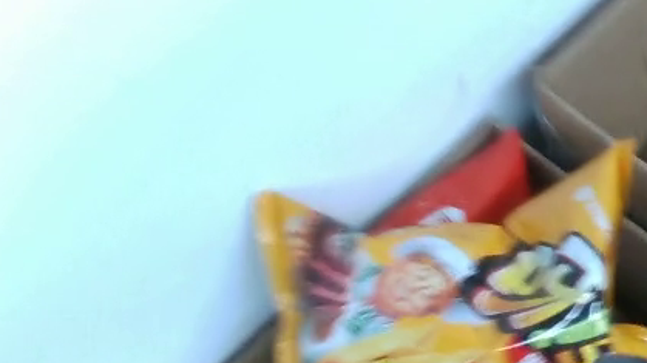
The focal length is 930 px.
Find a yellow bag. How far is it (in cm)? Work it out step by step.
Pixel: (417, 359)
Edges: (276, 345), (612, 296)
Size in the image = sqrt((612 - 276)^2 + (345 - 296)^2) = 340 px
Real size ≈ 19.5 cm
Depth = focal length * real size / size in the image = 930 * 19.5 / 340 = 53.3 cm
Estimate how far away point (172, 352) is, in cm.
60.7
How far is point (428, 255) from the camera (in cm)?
55.2
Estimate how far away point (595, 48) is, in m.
0.63
